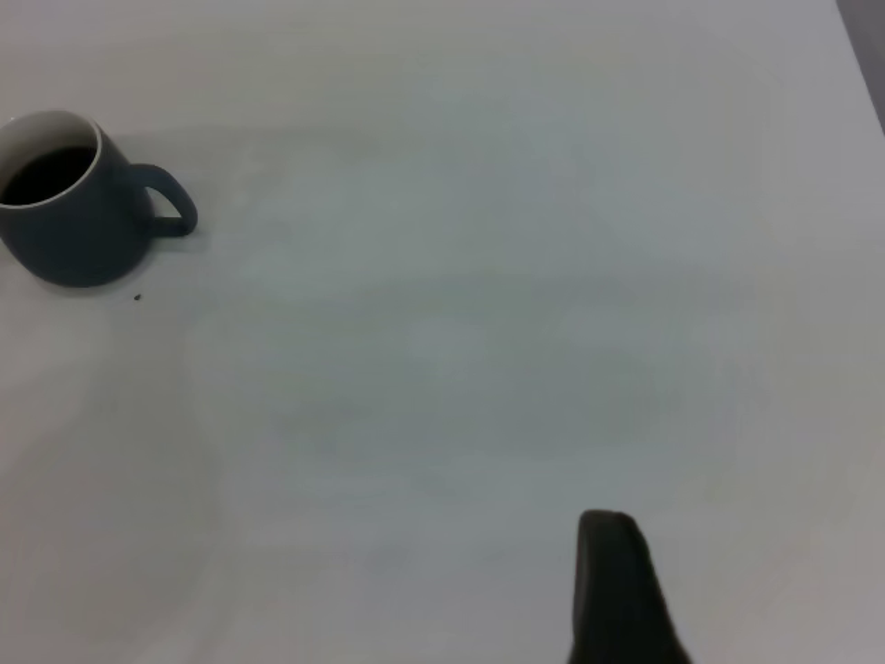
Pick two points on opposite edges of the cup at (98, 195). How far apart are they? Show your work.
Real size ~ 10.0 cm
Edges: (98, 126), (98, 285)
Apparent size = 285 - 126 = 159 px
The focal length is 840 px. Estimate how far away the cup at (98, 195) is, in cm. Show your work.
Distance from the camera = focal length * real size / apparent size = 840 * 10.0 / 159 = 52.8 cm
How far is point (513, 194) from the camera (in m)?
0.572
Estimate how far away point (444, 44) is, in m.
0.638
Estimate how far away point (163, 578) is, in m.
0.461
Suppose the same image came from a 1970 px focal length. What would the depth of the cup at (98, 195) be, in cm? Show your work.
Distance from the camera = focal length * real size / apparent size = 1970 * 10.0 / 159 = 123.9 cm
